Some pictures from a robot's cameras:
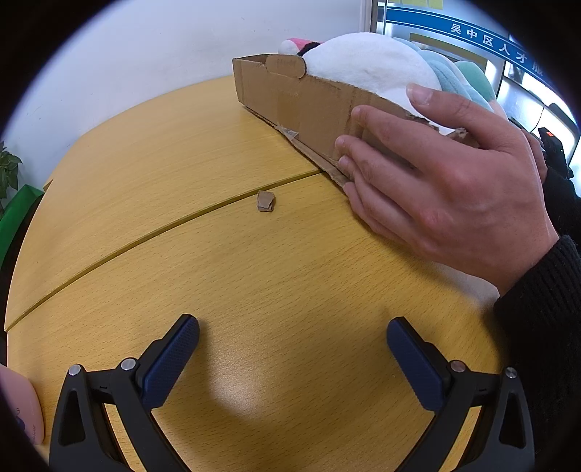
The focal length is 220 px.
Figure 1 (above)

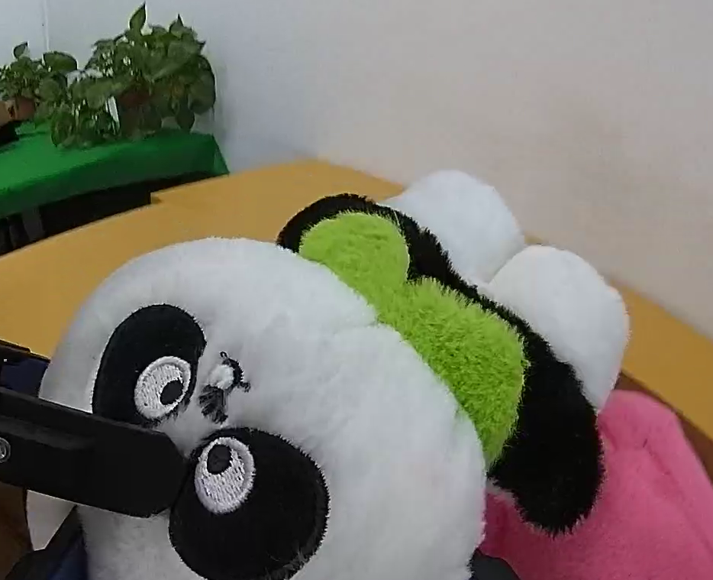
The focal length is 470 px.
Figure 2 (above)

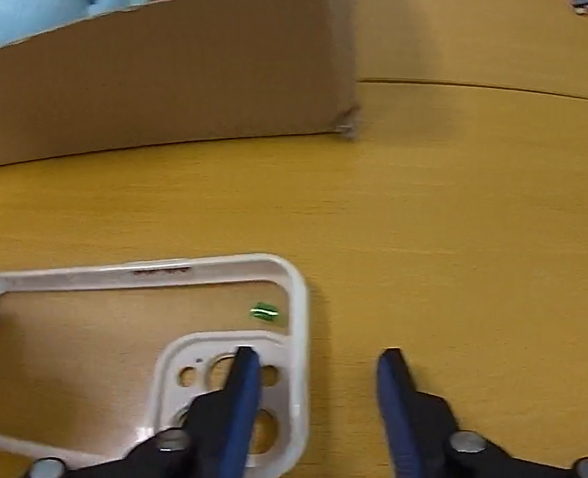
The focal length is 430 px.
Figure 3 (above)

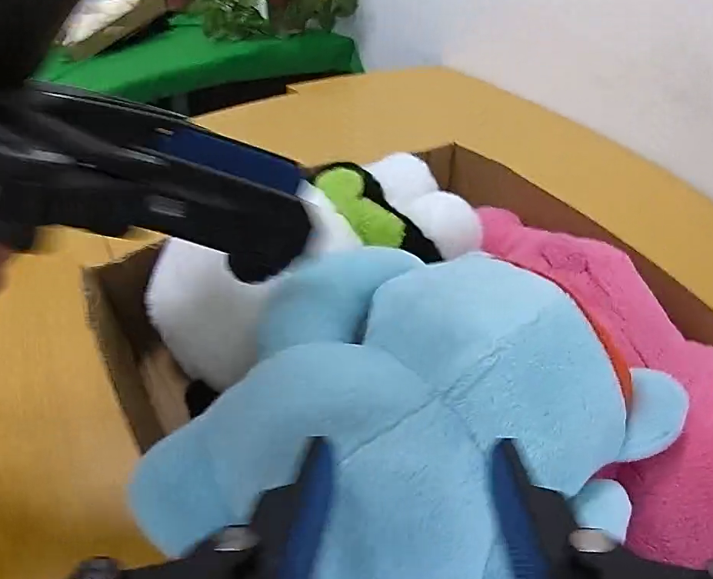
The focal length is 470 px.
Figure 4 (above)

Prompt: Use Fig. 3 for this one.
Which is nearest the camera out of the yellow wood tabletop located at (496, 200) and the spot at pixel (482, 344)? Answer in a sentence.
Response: The spot at pixel (482, 344) is in front.

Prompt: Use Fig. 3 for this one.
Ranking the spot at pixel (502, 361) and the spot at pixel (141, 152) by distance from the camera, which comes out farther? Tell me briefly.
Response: The spot at pixel (141, 152), I'd say.

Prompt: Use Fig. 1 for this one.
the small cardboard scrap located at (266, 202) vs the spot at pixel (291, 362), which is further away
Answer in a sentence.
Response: I think the small cardboard scrap located at (266, 202).

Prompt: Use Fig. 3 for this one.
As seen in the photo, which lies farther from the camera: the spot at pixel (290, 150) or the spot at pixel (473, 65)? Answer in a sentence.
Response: The spot at pixel (473, 65) is more distant.

